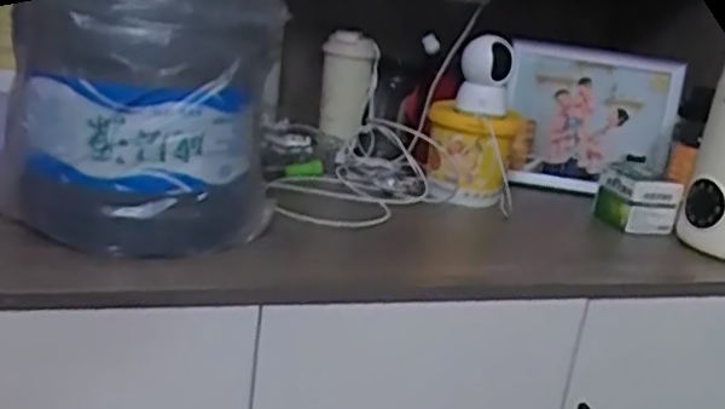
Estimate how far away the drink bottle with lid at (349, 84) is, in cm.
120.1
